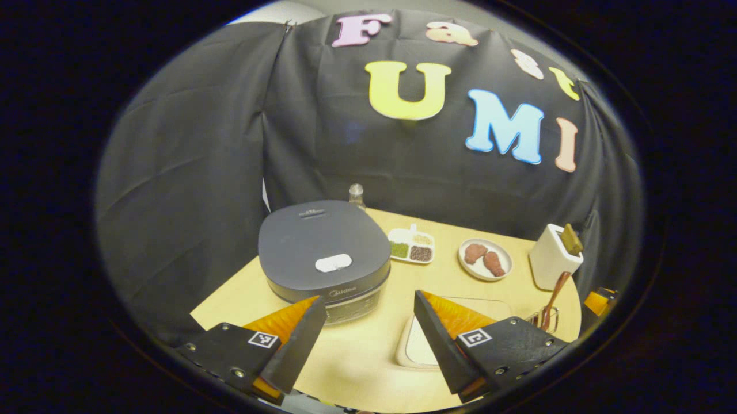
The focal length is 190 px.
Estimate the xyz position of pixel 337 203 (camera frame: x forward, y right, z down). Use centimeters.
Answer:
(46.6, -8.2, -2.4)

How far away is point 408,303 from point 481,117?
0.845 m

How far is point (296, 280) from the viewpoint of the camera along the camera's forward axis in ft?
0.827

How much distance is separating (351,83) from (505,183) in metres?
0.905

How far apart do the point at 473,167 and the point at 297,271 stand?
31.37 inches

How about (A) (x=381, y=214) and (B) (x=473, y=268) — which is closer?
(B) (x=473, y=268)

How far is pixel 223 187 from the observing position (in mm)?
691

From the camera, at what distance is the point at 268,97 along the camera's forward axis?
2.433 ft

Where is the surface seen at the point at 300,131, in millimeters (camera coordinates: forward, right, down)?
(825, -354, -473)

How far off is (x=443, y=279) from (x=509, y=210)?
1.896ft

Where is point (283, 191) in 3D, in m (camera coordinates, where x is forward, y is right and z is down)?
(1.007, -0.509, -0.139)

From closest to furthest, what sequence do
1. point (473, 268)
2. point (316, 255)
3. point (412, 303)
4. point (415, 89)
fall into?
point (316, 255), point (412, 303), point (473, 268), point (415, 89)

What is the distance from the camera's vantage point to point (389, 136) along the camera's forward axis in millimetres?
749

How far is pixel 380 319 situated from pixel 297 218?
1.127ft

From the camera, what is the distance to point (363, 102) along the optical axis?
2.294ft

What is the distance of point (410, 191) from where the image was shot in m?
0.840

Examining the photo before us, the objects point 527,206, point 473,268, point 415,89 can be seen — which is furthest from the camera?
point 527,206

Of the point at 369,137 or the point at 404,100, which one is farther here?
the point at 369,137

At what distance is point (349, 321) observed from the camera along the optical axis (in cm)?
36.9

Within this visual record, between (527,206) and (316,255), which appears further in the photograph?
(527,206)

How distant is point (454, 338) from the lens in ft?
0.223

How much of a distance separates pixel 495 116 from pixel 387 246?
0.784 m

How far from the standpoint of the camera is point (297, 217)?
0.406 meters
